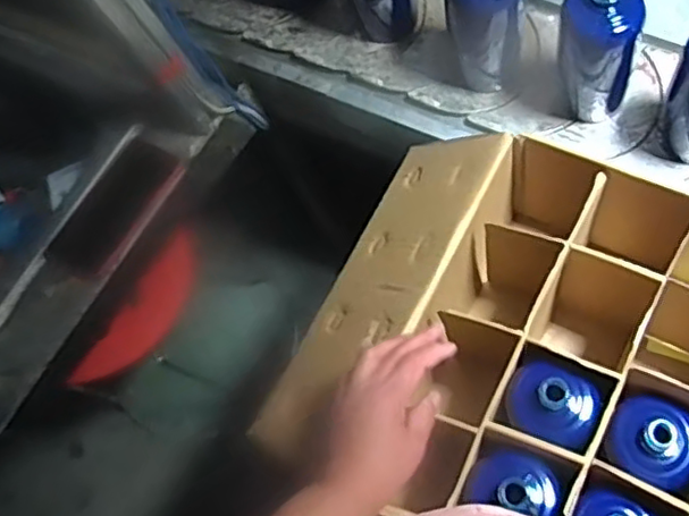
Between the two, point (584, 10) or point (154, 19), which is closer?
point (584, 10)

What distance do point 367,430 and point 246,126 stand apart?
52.2 centimetres

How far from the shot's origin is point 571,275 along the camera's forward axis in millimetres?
758

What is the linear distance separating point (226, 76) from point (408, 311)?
0.426 m

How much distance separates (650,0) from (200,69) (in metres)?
0.532

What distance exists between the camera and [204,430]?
4.907 feet

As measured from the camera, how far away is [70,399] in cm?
151.2

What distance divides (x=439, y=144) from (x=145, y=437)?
98.3 cm

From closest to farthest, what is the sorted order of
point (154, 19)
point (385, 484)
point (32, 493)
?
point (385, 484), point (154, 19), point (32, 493)

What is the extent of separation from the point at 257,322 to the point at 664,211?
0.970 m

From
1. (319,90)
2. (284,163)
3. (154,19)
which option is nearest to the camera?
(154,19)

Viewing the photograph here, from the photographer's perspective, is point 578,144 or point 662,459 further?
point 578,144

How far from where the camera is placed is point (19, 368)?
82.2cm

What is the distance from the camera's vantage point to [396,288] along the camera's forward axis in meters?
0.683

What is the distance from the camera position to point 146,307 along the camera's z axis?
1150 millimetres

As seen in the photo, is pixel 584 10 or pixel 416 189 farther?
pixel 416 189

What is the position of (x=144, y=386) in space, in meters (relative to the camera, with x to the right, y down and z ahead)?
(-0.374, 0.243, 1.511)

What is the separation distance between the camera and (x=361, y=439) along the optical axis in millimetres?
530

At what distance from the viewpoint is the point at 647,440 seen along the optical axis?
575 mm

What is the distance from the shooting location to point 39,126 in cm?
108.8

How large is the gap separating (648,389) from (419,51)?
1.580 ft

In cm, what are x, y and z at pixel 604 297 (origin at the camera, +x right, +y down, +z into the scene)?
(28.0, 4.3, 75.0)

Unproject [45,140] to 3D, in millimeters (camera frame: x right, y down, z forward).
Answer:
(-414, -172, 1103)
